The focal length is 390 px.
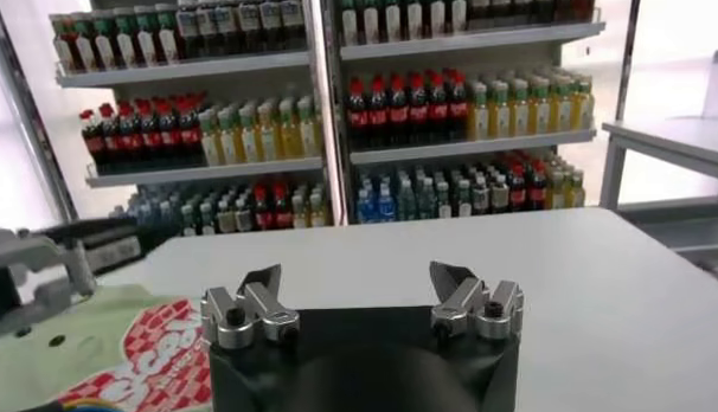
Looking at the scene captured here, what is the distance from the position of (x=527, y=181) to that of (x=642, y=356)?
45.29 inches

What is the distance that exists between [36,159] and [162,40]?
47.68 inches

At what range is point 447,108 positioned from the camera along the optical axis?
1.340 m

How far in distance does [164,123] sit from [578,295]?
1381 mm

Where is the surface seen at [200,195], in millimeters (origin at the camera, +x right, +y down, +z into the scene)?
(-635, -40, 1566)

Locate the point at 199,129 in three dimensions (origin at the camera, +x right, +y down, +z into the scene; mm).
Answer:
(-565, -271, 1386)

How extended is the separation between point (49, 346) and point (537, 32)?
55.78 inches

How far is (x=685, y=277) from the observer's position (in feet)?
1.333

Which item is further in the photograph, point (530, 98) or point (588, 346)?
point (530, 98)

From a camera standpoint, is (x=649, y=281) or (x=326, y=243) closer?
(x=649, y=281)

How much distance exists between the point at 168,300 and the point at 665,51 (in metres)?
2.146

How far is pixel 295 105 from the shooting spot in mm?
1397

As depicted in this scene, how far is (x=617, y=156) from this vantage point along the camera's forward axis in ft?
3.785

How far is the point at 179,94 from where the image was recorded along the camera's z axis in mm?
1584

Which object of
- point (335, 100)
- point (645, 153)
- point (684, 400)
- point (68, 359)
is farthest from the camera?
point (335, 100)

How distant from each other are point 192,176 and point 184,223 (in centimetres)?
20.4

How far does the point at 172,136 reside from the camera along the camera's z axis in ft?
4.514

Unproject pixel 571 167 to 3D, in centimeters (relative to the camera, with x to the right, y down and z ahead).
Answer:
(77.9, -14.1, 140.5)

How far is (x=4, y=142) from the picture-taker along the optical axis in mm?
1960

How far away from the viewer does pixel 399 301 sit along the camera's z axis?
1.385ft

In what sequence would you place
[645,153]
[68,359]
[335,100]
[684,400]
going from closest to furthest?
1. [684,400]
2. [68,359]
3. [645,153]
4. [335,100]

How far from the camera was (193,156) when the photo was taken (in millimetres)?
1421

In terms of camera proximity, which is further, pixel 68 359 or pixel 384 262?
pixel 384 262
